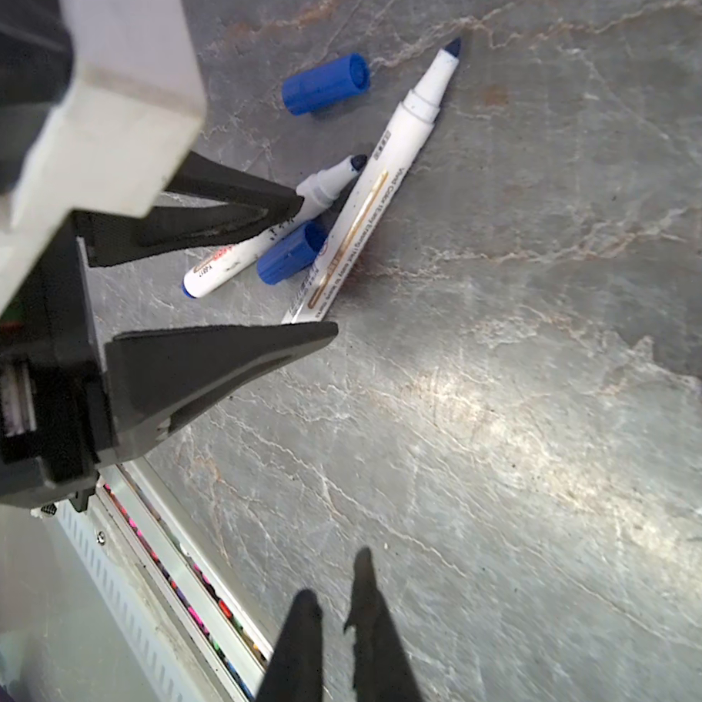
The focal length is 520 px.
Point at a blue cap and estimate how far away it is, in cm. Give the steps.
Pixel: (335, 81)
Edges: (282, 100), (368, 68)
Size in pixels = √((368 − 282)² + (100 − 68)²) = 92 px
Actual size ≈ 3.5 cm
Depth = focal length × actual size / size in pixels = 520 × 3.5 / 92 = 19.8 cm
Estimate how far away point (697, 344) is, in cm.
13.2
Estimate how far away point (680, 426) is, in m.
0.136
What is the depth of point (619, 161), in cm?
14.0
